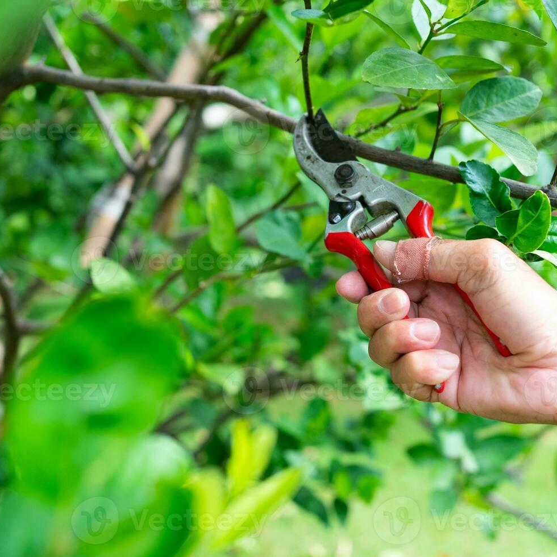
the pruning shears width, estimated	5.0 centimeters
the pruning shears length	19.1 centimeters
longest side of the red shear handle at (424, 231)	10.5 centimeters
the red shear handle at (424, 231) distance from viewpoint	47.8 centimeters
